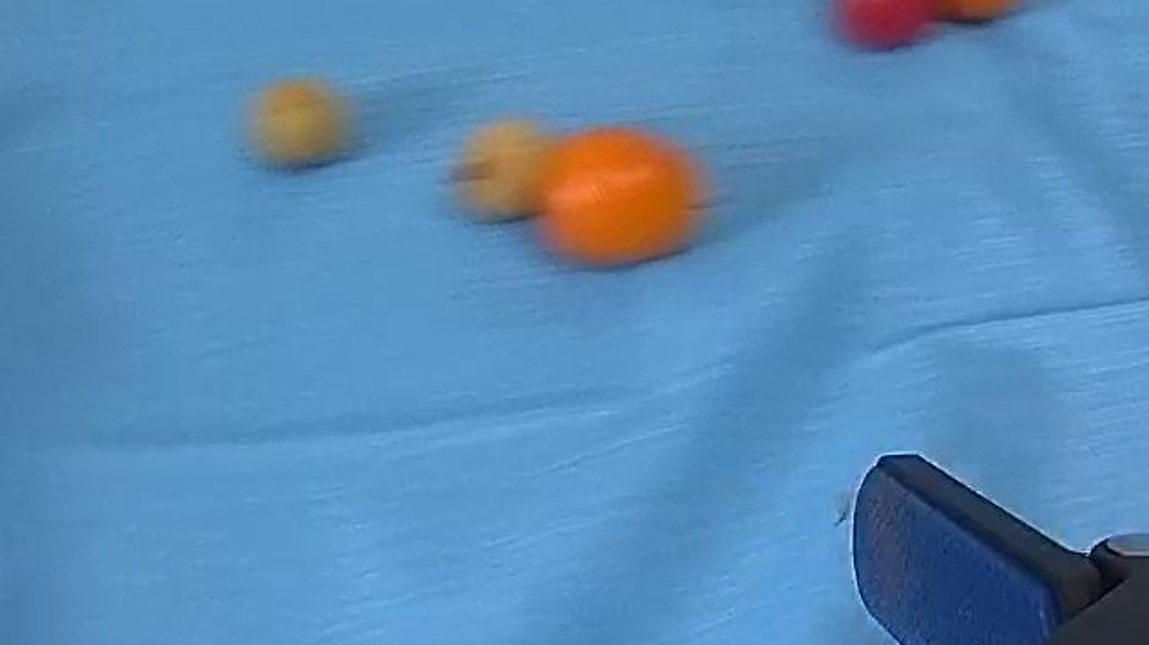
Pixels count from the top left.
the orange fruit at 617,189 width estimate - 4 centimetres.
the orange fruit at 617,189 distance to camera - 33 centimetres.
